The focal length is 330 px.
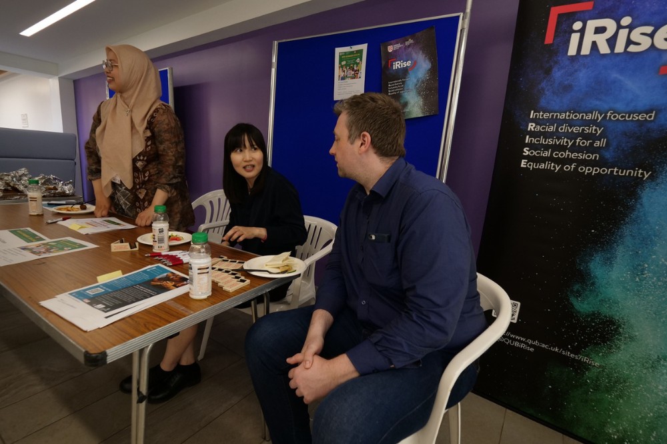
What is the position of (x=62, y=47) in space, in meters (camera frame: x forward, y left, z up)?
(4.46, 3.68, 2.38)

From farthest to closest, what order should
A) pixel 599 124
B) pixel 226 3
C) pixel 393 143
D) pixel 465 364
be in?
pixel 226 3 > pixel 599 124 > pixel 393 143 > pixel 465 364

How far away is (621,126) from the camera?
4.10 feet

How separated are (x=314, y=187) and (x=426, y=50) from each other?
118 centimetres

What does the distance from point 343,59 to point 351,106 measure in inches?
52.1

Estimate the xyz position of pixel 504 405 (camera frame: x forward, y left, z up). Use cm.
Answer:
(165, -86, -92)

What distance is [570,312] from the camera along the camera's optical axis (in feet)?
4.65

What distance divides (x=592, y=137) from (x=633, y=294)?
2.08 feet

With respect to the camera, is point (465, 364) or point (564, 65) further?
point (564, 65)

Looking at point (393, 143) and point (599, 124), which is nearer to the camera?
point (393, 143)

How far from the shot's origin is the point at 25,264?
1.10 meters

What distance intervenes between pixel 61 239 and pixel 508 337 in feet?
6.76

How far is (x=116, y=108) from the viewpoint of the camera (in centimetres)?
188

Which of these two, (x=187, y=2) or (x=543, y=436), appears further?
(x=187, y=2)

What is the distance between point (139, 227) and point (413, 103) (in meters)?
1.64

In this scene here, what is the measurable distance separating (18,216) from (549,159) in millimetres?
2659

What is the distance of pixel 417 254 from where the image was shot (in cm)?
89

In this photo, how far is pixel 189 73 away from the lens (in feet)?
11.9

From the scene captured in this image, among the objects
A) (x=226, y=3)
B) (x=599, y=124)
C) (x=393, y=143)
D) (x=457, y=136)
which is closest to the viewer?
(x=393, y=143)

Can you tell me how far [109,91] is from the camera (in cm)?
432

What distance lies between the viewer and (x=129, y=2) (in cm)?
296

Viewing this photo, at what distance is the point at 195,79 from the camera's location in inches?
141

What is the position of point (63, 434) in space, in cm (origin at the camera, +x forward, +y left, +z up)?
(135, 111, -87)
